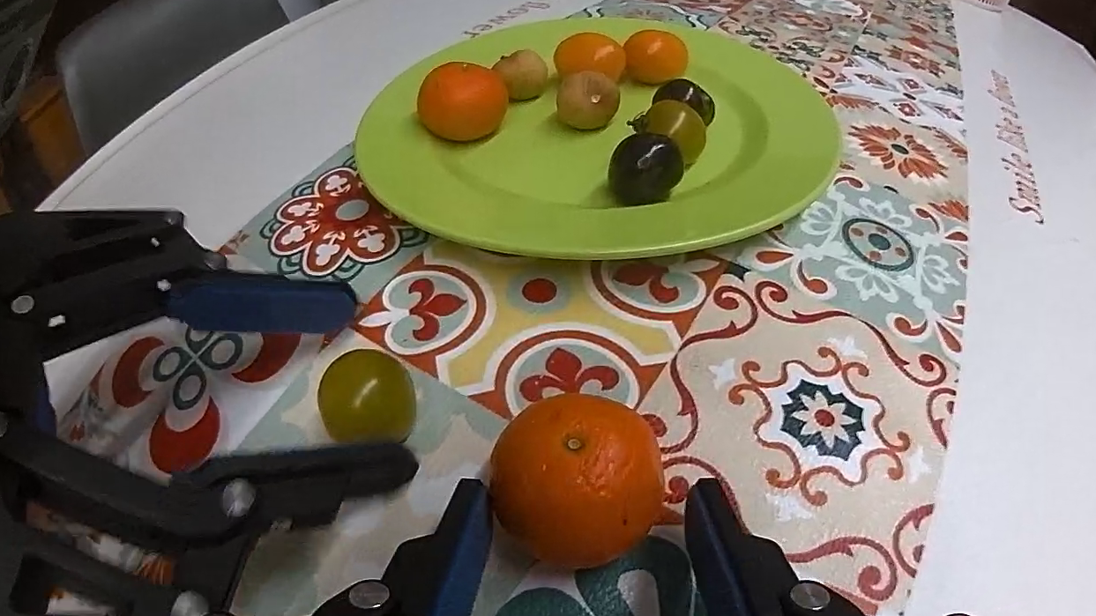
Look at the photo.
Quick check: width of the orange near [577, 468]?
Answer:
about 1.5 inches
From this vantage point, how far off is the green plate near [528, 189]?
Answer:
about 8.1 inches
